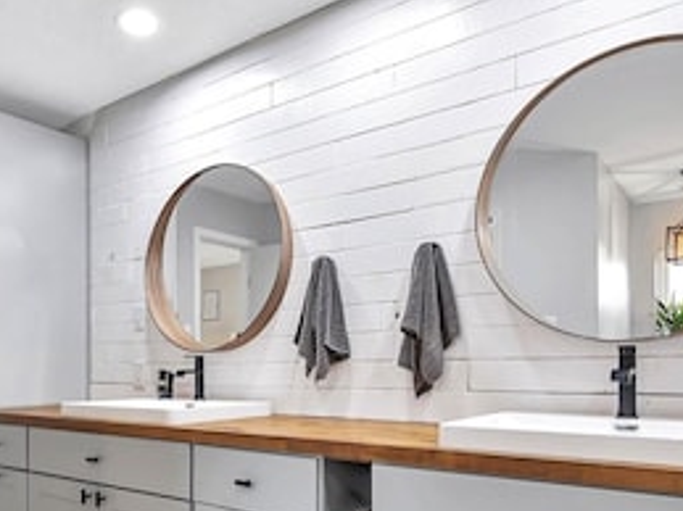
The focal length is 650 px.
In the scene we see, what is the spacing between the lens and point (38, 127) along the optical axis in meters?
3.05

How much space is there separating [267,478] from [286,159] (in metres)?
1.30

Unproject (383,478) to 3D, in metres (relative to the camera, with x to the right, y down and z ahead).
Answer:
(0.09, 0.53, 1.49)

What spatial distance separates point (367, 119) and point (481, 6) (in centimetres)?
46

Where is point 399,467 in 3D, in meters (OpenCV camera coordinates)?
(0.13, 0.49, 1.47)

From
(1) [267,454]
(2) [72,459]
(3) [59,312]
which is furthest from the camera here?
(3) [59,312]

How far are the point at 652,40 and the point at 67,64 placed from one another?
2.18 meters

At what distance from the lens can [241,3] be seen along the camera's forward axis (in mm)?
2503

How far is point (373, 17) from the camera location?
2443 mm

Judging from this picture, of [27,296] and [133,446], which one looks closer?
[133,446]

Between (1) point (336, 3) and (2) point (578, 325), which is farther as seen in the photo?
(1) point (336, 3)

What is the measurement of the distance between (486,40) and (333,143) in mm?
577

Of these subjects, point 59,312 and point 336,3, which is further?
point 59,312

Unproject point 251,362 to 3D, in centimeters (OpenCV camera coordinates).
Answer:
(-37, 44, 254)

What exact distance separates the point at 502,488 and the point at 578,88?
46.4 inches

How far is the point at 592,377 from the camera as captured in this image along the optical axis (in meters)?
1.87

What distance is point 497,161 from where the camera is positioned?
2079 mm

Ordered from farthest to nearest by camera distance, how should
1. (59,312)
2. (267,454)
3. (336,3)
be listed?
(59,312) > (336,3) > (267,454)

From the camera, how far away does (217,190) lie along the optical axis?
8.98 ft

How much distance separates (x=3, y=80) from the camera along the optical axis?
293cm

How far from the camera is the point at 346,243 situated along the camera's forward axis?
2.35 meters

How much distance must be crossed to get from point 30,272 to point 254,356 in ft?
3.96

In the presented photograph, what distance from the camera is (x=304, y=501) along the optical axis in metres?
1.60
